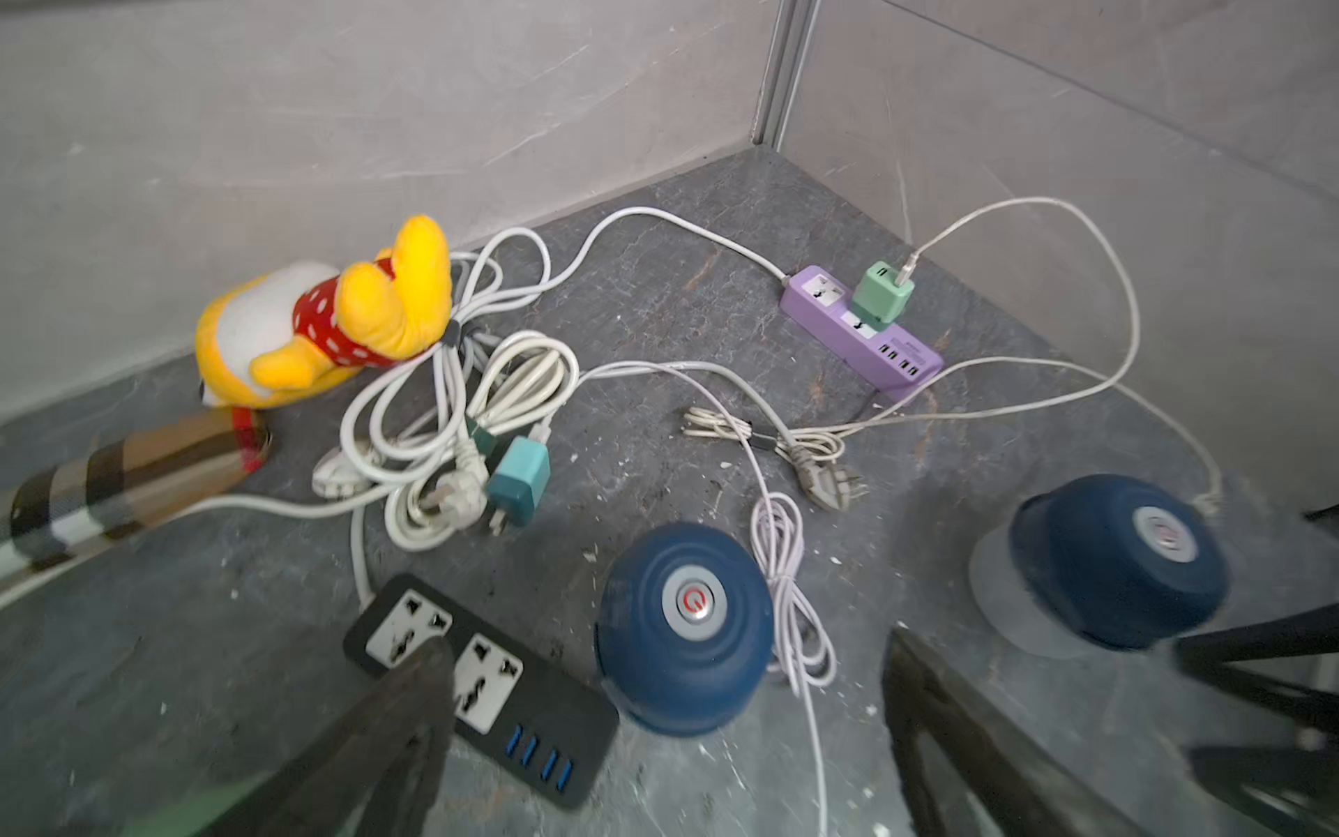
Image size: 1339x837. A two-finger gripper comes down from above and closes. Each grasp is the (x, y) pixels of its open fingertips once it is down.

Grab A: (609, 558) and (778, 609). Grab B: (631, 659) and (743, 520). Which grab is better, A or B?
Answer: A

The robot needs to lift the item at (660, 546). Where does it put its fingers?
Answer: [[592, 607], [769, 676]]

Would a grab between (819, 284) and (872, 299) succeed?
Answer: No

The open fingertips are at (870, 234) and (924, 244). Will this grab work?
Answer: No

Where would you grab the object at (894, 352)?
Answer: [[882, 259], [932, 296]]

